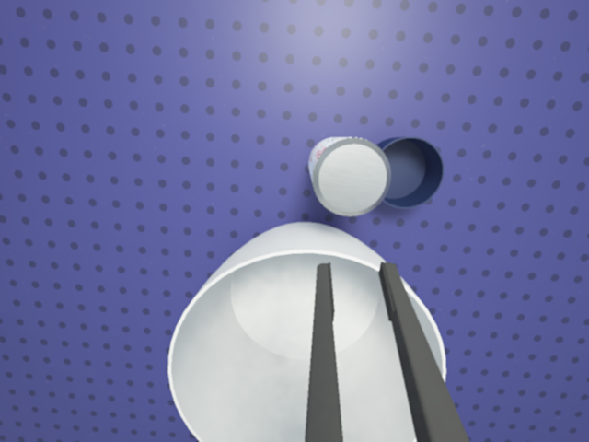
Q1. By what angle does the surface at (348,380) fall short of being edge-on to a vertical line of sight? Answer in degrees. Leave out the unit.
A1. 9

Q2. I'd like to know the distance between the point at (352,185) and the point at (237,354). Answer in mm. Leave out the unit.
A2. 251

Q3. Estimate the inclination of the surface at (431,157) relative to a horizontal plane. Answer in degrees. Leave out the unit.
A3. 89

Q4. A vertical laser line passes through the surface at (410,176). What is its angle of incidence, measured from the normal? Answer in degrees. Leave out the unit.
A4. 0

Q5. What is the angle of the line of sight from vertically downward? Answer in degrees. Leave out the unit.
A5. 15

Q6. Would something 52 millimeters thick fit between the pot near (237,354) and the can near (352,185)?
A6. No

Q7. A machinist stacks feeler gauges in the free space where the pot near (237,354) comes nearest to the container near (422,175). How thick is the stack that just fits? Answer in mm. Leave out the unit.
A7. 44

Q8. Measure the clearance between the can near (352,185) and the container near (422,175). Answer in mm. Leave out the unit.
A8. 5

